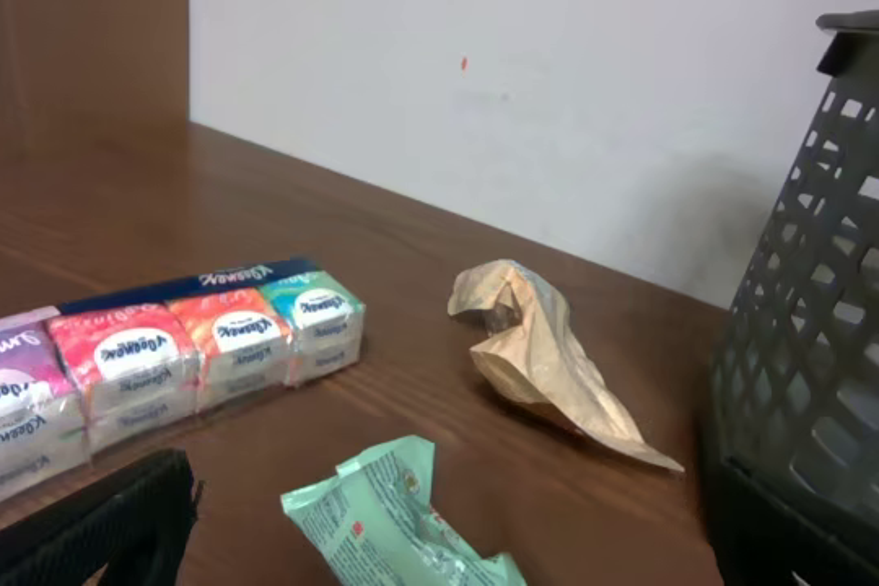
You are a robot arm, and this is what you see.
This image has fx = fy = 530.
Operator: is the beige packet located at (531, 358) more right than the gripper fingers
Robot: yep
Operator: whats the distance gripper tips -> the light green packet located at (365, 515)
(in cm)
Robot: 15.9 cm in a straight line.
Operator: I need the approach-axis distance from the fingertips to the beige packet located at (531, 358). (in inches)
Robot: Around 8.6 in forward.
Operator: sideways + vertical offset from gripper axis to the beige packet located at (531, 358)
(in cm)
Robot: Move the gripper 5.3 cm right and 11.7 cm down.
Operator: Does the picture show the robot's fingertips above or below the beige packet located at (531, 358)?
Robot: In the picture, the robot's fingertips are below the beige packet located at (531, 358).
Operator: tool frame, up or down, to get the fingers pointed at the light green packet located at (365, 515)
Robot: You'd move down.
